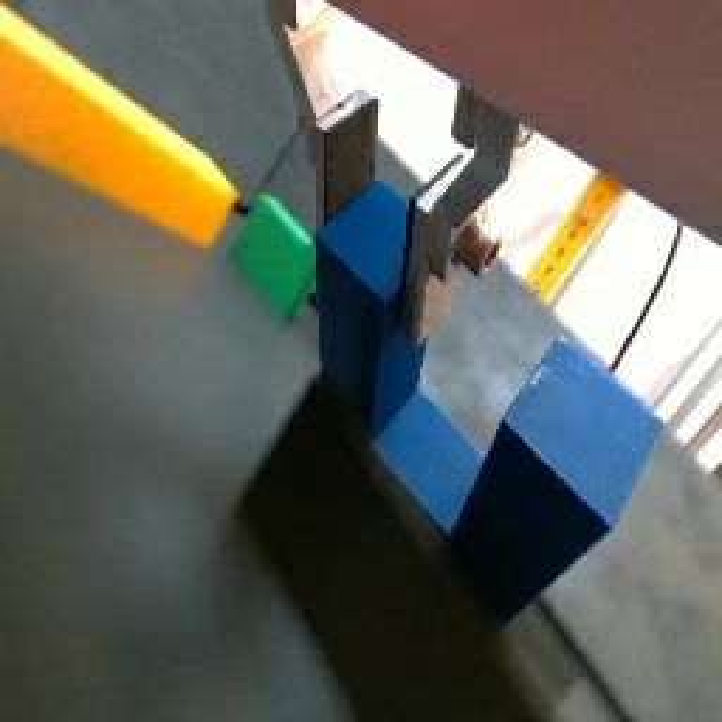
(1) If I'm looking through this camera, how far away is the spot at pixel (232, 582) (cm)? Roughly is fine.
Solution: Roughly 14 centimeters.
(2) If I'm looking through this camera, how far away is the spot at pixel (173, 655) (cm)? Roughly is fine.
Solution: Roughly 11 centimeters.
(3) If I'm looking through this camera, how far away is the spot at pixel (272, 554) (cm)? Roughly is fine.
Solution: Roughly 15 centimeters.
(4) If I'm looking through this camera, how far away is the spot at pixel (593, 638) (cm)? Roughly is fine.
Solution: Roughly 31 centimeters.
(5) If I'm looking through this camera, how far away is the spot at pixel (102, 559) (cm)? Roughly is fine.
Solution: Roughly 11 centimeters.
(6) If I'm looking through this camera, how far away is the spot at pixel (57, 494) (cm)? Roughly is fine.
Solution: Roughly 11 centimeters.
